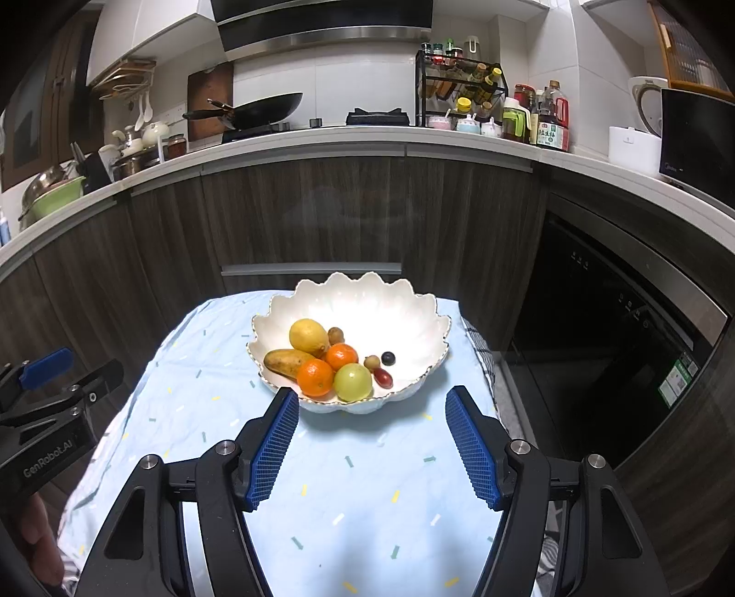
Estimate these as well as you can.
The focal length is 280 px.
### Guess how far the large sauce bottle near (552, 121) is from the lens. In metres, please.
0.543 metres.

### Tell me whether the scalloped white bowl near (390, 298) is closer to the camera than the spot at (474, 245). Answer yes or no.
Yes.

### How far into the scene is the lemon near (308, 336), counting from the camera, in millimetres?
390 millimetres.

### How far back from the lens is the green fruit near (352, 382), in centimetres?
33.2 centimetres.

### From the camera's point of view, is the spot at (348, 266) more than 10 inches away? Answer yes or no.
Yes.

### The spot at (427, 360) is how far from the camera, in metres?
0.378 metres.

